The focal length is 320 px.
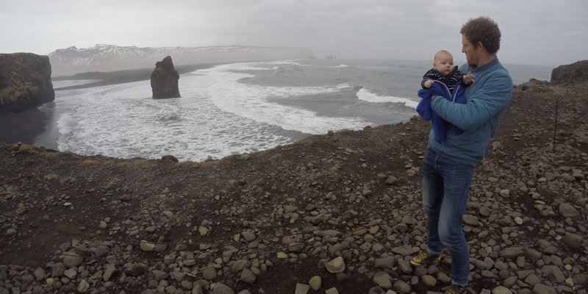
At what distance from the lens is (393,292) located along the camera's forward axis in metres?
2.86

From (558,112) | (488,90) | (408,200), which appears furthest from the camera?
(558,112)

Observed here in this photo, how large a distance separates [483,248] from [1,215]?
6.60m

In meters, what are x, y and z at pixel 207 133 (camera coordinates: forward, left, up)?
(14.43, 3.95, 0.62)

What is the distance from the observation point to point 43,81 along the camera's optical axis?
30781 mm

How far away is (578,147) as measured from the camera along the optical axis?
240 inches

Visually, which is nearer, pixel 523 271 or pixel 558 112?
pixel 523 271

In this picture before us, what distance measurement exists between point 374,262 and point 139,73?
78599mm

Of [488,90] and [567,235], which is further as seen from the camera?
[567,235]

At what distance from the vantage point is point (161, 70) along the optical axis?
30.6 meters

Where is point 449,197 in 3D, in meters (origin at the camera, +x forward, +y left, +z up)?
(2.54, -1.25, -0.41)

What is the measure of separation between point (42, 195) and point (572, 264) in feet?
24.6

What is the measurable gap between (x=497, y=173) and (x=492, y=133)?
141 inches

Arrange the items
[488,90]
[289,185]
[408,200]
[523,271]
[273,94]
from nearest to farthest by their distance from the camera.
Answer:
1. [488,90]
2. [523,271]
3. [408,200]
4. [289,185]
5. [273,94]

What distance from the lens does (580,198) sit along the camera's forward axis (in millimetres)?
4184

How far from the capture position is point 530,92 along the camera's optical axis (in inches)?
456

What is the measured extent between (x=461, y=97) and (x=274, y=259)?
2489 mm

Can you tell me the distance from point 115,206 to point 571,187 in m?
6.94

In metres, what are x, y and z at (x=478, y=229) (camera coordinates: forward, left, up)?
(3.78, -2.21, -0.99)

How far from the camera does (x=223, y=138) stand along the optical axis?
1334 cm

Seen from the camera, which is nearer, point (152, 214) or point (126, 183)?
point (152, 214)

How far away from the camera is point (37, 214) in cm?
484

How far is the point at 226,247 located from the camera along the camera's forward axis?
3900mm
